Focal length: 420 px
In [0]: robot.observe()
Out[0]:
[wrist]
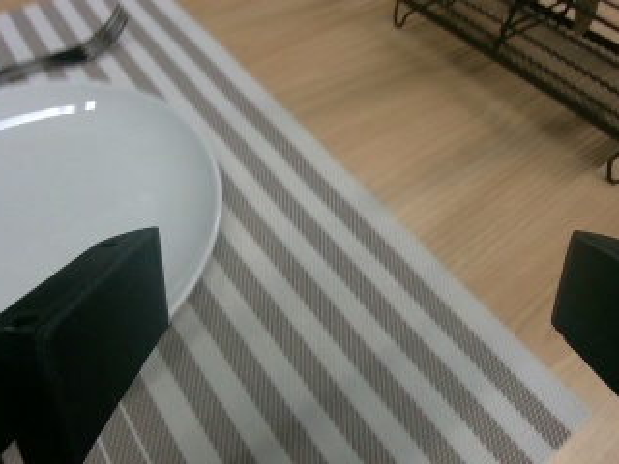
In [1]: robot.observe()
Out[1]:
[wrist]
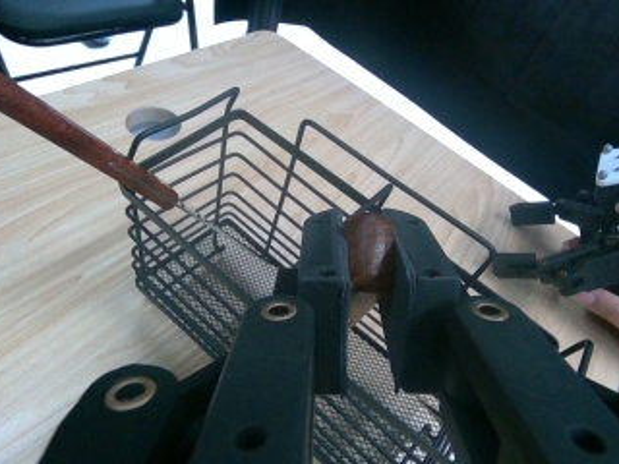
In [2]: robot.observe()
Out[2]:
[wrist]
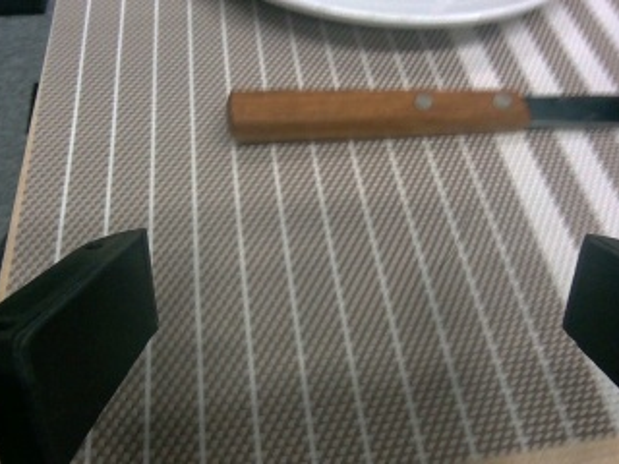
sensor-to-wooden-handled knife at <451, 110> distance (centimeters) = 14
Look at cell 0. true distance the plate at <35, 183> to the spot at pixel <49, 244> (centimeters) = 5
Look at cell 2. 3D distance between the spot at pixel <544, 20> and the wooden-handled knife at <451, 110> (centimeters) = 8
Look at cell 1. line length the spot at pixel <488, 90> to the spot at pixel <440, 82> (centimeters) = 16
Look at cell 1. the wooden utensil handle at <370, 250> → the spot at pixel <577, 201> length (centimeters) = 38
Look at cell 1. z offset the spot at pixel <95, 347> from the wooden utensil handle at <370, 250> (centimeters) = 17
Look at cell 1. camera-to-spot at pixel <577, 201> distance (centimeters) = 38
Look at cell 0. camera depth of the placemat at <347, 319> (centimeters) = 20
